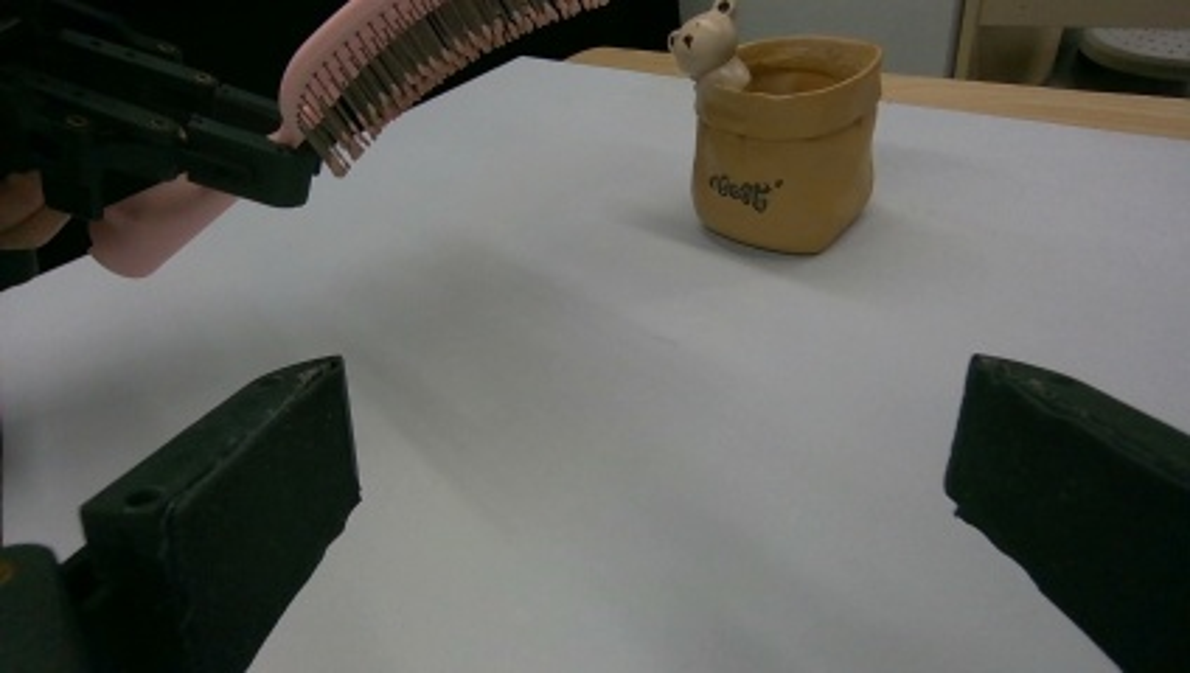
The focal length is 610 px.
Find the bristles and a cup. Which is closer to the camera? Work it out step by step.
Bristles: pixel (408, 49), depth: about 20.7 cm
Cup: pixel (784, 150), depth: about 25.1 cm
Comparison: 20.7 < 25.1
Closer: bristles
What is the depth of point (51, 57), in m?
0.21
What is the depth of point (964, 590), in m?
0.16
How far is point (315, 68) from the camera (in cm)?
20.1
